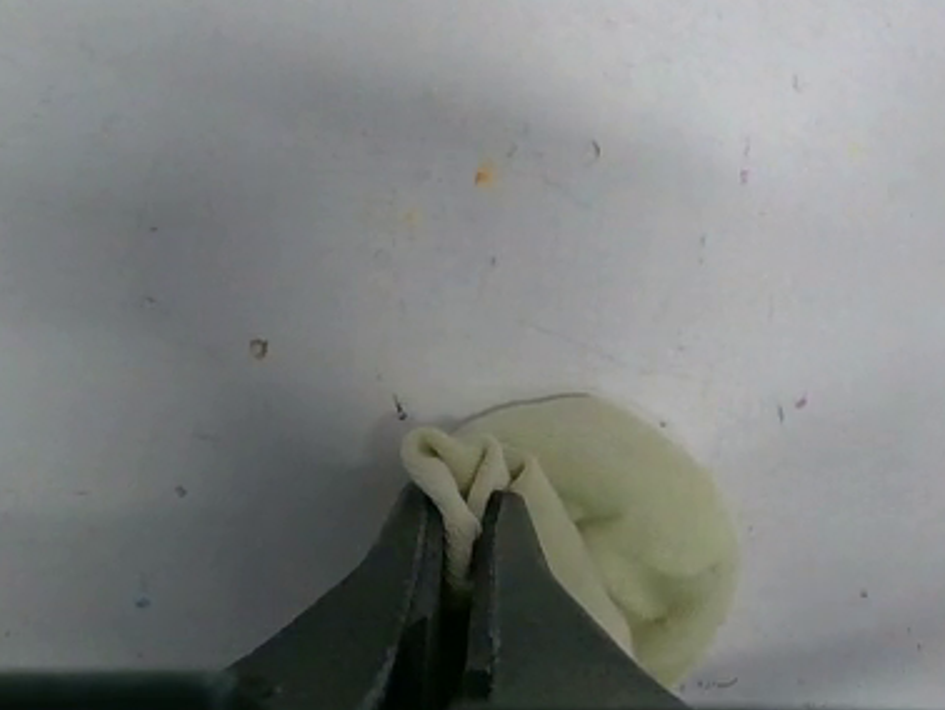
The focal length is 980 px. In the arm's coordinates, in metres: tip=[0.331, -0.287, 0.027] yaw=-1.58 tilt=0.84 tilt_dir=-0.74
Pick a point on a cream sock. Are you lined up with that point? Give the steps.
Cream sock: at (621, 538)
Going straight down, the gripper lands at: (421, 478)
Error right in the image ≈ 0.033 m
Error up in the image ≈ -0.015 m
Image right, in the arm's axes = (cos(yaw), sin(yaw)) = (cos(-1.58), sin(-1.58)) = (-0.009, -1.000)
Image up, in the arm's axes = (-sin(yaw), cos(yaw)) = (1.000, -0.009)
Move = error right * image right + error up * image up = 0.033 * (-0.009, -1.000) + (-0.015) * (1.000, -0.009) = (-0.015, -0.033) m
Target = tip + move = (0.331, -0.287) + (-0.015, -0.033) = (0.316, -0.320) m
Distance to move = sqrt((-0.015)^2 + (-0.033)^2) = 0.036 m
Lined up (within 0.02 m)? 0.036 >= 0.02, so no
